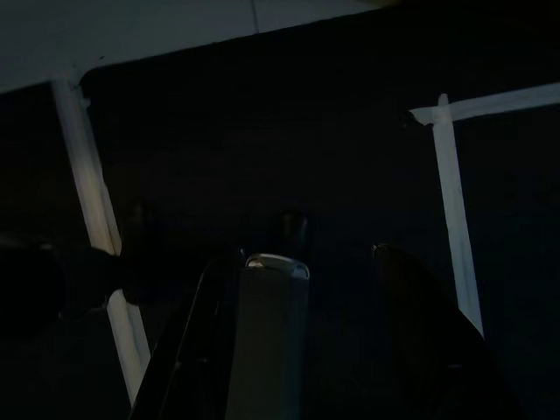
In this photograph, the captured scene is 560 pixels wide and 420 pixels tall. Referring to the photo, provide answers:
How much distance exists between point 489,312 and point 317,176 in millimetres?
382

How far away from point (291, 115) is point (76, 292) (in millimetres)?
419

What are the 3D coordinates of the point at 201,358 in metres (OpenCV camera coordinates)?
(-0.015, 0.030, 0.066)

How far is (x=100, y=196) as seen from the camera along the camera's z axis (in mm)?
642

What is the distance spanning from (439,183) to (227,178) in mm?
368

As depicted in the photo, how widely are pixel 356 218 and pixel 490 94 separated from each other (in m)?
0.306

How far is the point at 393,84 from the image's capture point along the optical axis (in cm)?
59.0

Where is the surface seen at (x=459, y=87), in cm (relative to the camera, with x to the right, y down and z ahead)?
(30.8, -19.6, 58.3)

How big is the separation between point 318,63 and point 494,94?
30.3 cm

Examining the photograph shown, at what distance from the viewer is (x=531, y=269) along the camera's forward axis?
1.901ft

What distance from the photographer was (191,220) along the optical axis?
2.059 feet

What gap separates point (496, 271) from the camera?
0.585 metres

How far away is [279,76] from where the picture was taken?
1.987 feet

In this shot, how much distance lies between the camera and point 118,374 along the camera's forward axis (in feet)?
2.170

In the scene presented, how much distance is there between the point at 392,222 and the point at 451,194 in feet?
0.364

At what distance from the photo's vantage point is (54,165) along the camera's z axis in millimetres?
651

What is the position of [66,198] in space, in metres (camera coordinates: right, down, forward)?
(-0.399, -0.009, 0.650)

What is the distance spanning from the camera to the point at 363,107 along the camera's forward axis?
59.5 cm
